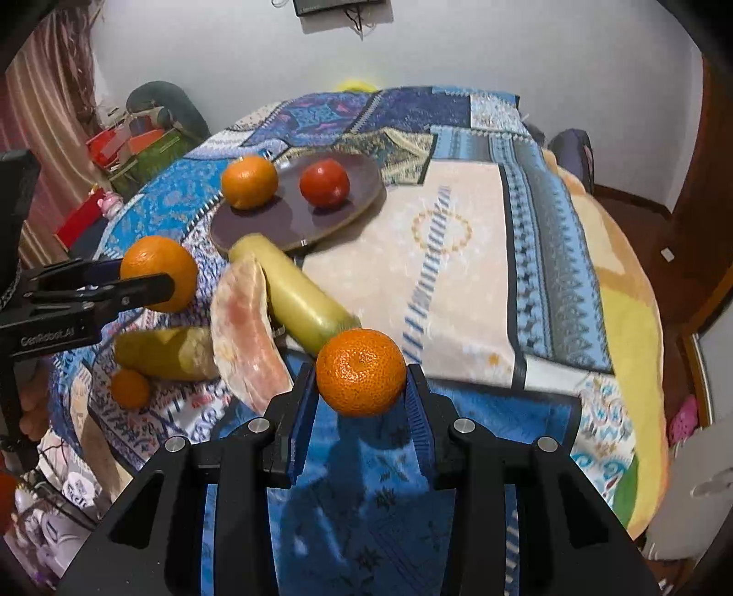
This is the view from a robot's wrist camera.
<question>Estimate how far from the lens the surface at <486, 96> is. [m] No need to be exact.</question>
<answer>0.42 meters</answer>
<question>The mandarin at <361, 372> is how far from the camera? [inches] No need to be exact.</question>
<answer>4 inches</answer>
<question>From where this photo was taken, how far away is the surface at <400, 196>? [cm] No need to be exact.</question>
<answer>28 centimeters</answer>
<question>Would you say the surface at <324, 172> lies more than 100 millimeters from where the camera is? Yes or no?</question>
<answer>yes</answer>
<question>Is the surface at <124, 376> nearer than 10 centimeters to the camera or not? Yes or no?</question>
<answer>no</answer>
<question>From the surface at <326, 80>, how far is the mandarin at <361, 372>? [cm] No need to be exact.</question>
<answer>145 centimeters</answer>
